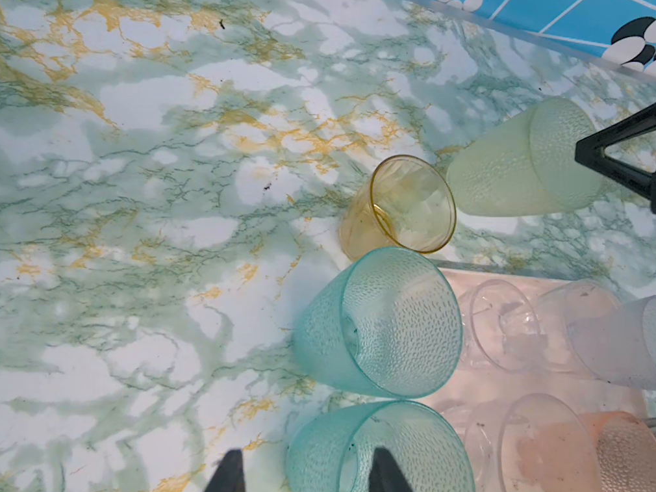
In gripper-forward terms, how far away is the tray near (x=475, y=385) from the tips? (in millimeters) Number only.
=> 216
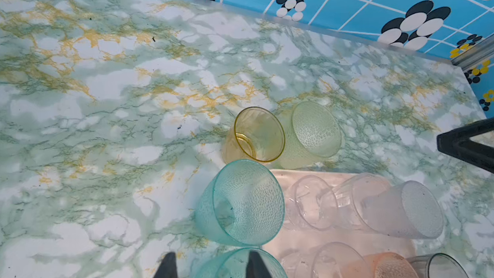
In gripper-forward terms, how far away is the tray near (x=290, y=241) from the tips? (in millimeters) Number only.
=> 203
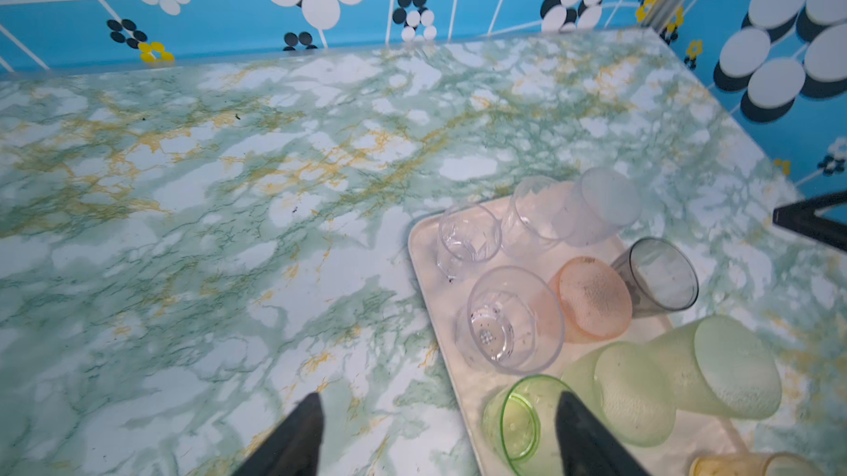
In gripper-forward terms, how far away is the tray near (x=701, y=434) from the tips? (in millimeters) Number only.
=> 138
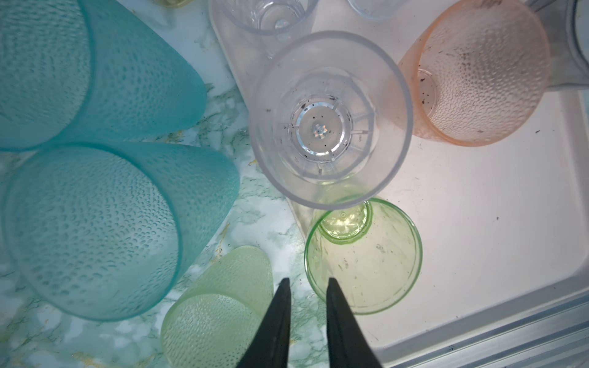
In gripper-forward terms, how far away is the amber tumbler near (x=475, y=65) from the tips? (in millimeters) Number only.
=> 97
